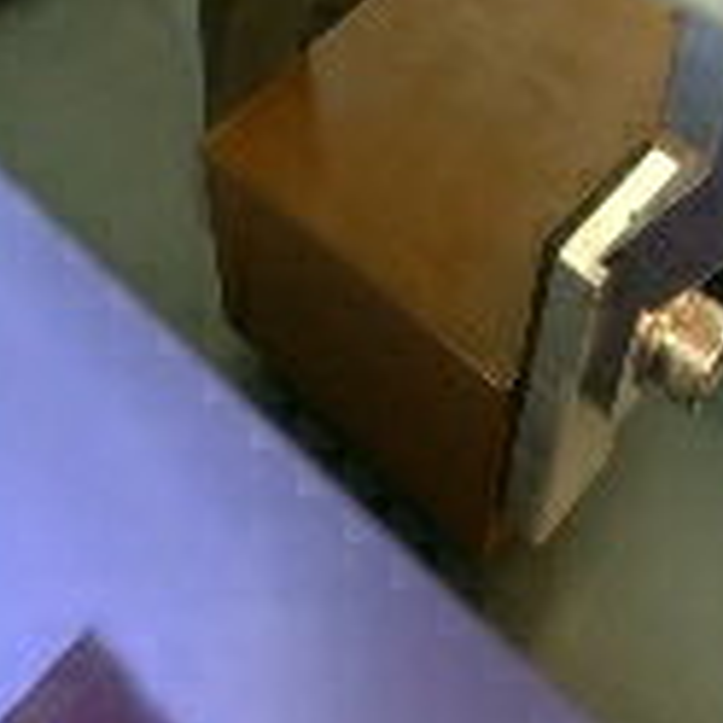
> Looking from the camera, how much further away is the spot at pixel (545, 49) than the spot at pixel (475, 510)? Answer in a sentence.
It's 2.8 cm farther away.
> Looking from the camera, how much further away is the spot at pixel (387, 37) than the spot at pixel (446, 393)? Answer in a sentence.
It's 3.7 cm farther away.
> I'd like the distance from the camera to the spot at pixel (475, 142). Answer in a sentence.
It's 15.2 cm away.
> Work out how far the spot at pixel (224, 370) is from the camera's viewpoint. Tell me briefly.
17.0 cm or so.
> Estimate the camera's range to the spot at pixel (381, 113). Tell me briefly.
15.7 cm or so.
> how far away is the spot at pixel (545, 49) from the spot at pixel (224, 370)
Tell me briefly.
Straight line: 7.1 cm.
